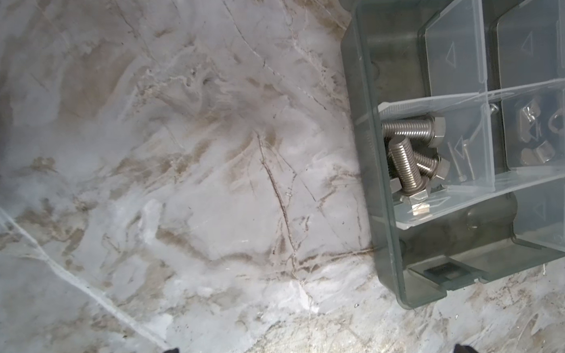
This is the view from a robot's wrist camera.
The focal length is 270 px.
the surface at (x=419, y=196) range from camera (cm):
20.1
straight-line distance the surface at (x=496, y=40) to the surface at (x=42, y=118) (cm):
35.6
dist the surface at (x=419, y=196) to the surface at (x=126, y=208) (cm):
21.7
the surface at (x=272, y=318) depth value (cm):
21.4
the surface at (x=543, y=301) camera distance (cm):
23.6
